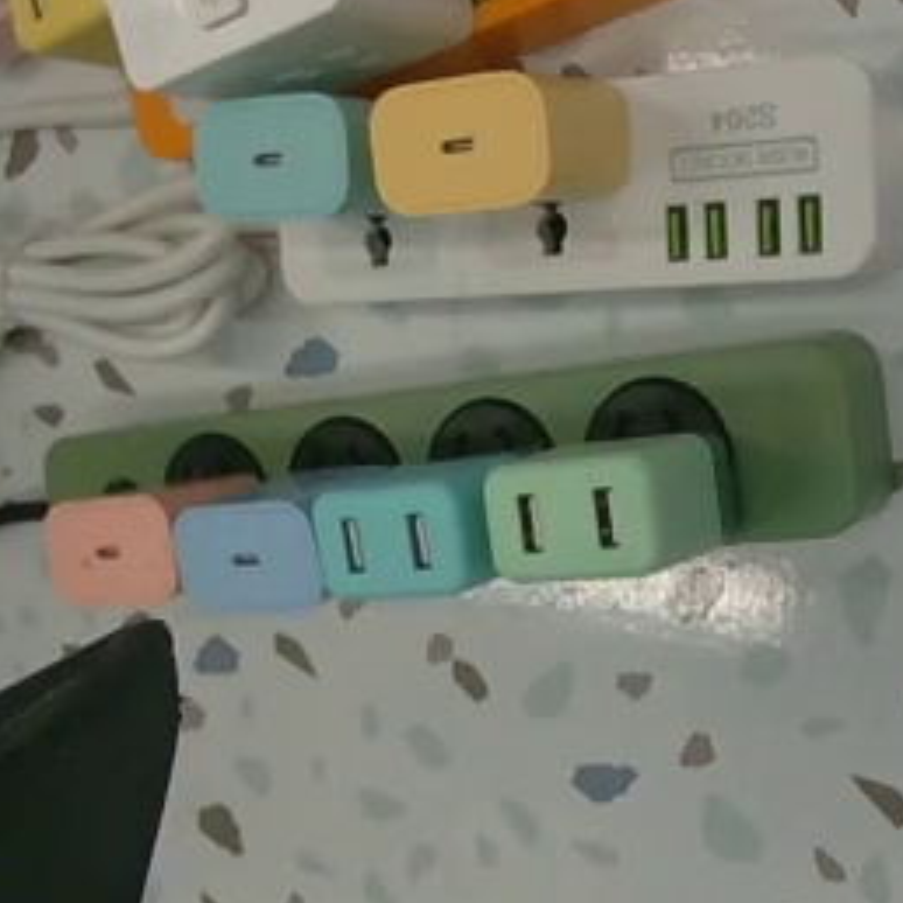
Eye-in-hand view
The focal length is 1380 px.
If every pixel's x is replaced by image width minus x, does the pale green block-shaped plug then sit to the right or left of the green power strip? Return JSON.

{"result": "right"}

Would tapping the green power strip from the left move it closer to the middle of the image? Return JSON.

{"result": "no"}

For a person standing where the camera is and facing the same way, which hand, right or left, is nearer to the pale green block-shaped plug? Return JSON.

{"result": "right"}

